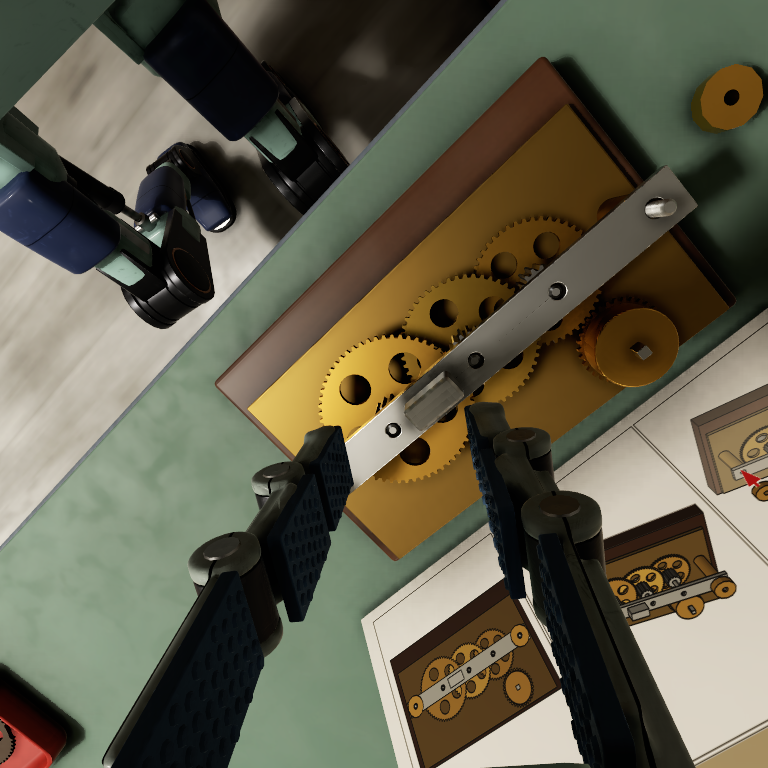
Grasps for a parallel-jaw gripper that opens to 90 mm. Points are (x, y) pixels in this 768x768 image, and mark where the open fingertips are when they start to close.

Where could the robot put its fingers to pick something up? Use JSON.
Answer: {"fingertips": [[702, 50], [730, 155]]}

